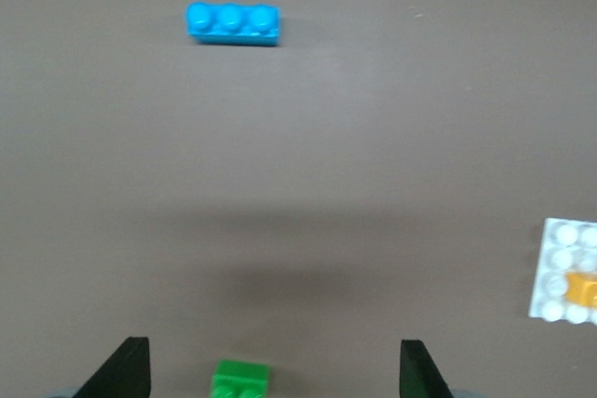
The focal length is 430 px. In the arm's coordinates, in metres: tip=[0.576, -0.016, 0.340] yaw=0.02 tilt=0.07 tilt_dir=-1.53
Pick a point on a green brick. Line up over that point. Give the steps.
Green brick: pixel (242, 384)
Spot straight below the gripper: (294, 195)
Error right in the image ≈ -0.064 m
Error up in the image ≈ -0.218 m
Image right, in the arm's axes = (cos(yaw), sin(yaw)) = (cos(0.02), sin(0.02)) = (1.000, 0.020)
Image up, in the arm's axes = (-sin(yaw), cos(yaw)) = (-0.020, 1.000)
Move = error right × image right + error up × image up = -0.064 × (1.000, 0.020) + (-0.218) × (-0.020, 1.000) = (-0.060, -0.219) m
Target = tip + move = (0.576, -0.016) + (-0.060, -0.219) = (0.516, -0.235) m
Distance to move = √((-0.060)² + (-0.219)²) = 0.227 m
Lined up to begin with (within 0.02 m)? 0.227 ≥ 0.02, so no
